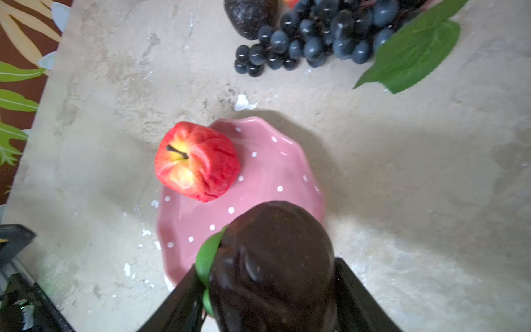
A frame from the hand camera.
Operator: The dark brown fruit located at <276, 253> is how far from the red apple located at <197, 160>? Report lengths in metres.
Robot: 0.107 meters
Operator: Of the dark brown fruit located at <276, 253> and the red apple located at <197, 160>, which has the smaller depth?
Robot: the dark brown fruit
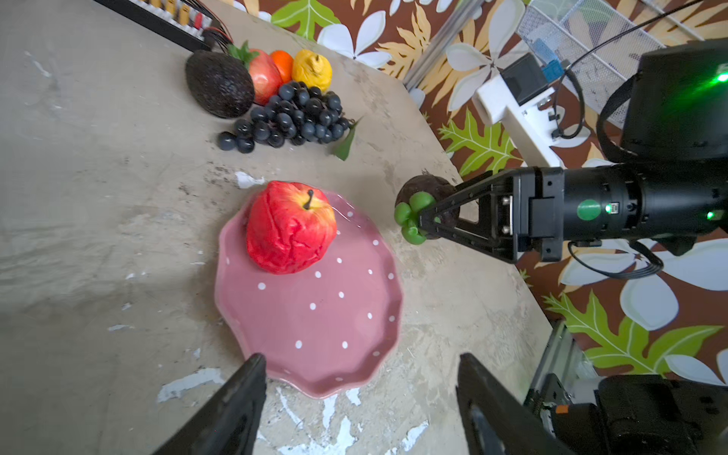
Operator: The dark brown fruit located at <427, 188> is how far from the red apple located at <289, 226>? Report lengths in metres.
Robot: 0.130 meters
Operator: Of the dark brown fruit located at <427, 188> and the red apple located at <289, 226>, which has the smaller depth?
Robot: the red apple
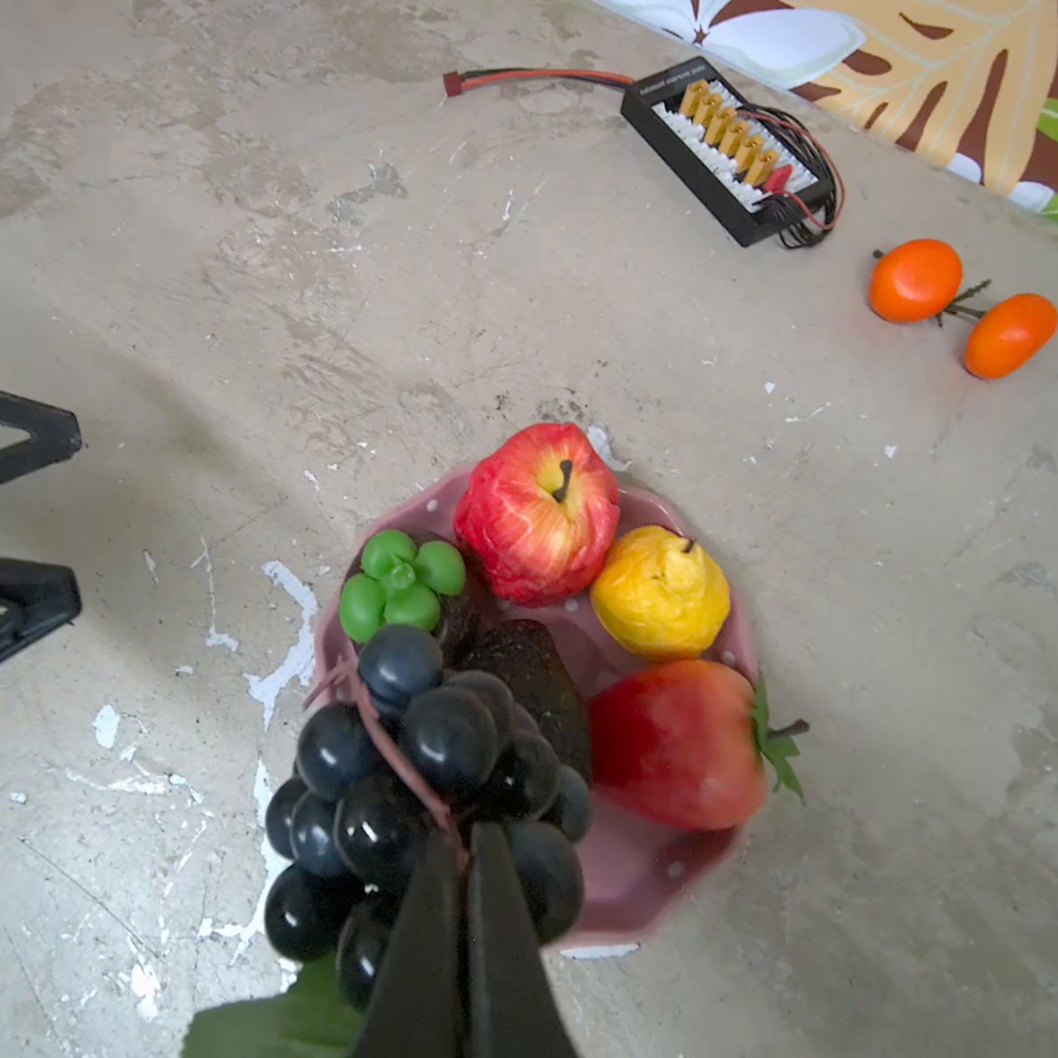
Operator: The green cap located at <401, 582> is how far from the bowl located at <644, 890>? Report lengths in metres.
Robot: 0.152 meters
Operator: Of the bowl located at <644, 890> and the table located at <250, 276>, which has the smaller depth?
Robot: the bowl
